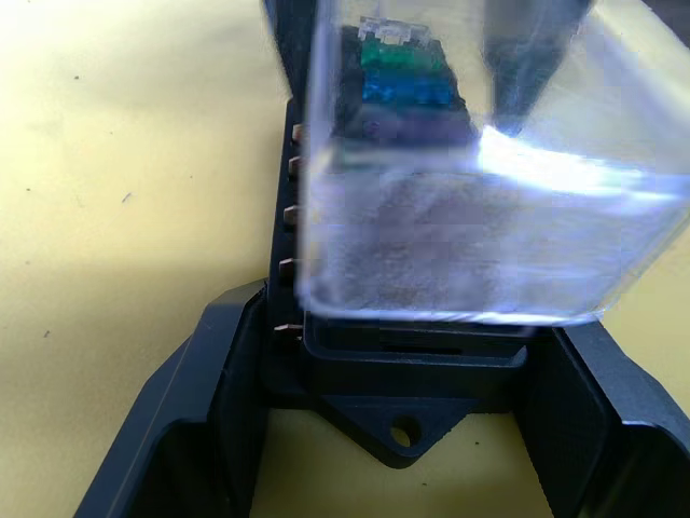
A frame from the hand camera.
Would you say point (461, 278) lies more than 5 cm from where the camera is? Yep.
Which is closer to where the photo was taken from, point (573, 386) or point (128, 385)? Point (573, 386) is closer to the camera.
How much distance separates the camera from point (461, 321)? It's 7.4 cm away.
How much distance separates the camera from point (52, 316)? It's roughly 9.9 cm from the lens.
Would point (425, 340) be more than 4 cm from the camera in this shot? Yep.
